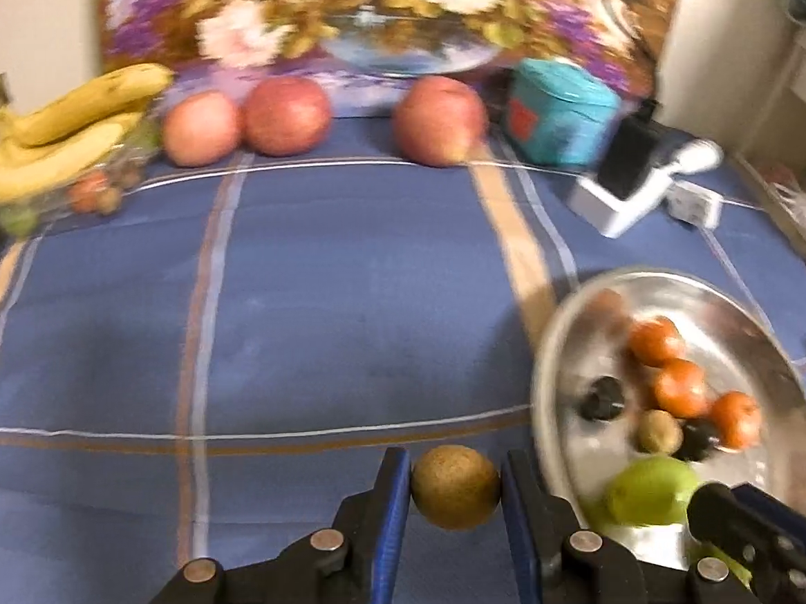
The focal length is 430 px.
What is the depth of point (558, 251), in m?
0.29
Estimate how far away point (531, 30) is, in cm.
32.2
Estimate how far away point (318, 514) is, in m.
0.18
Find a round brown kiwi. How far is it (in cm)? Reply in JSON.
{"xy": [455, 496], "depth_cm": 11.1}
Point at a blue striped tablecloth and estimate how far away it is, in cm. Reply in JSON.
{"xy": [305, 346], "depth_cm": 22.5}
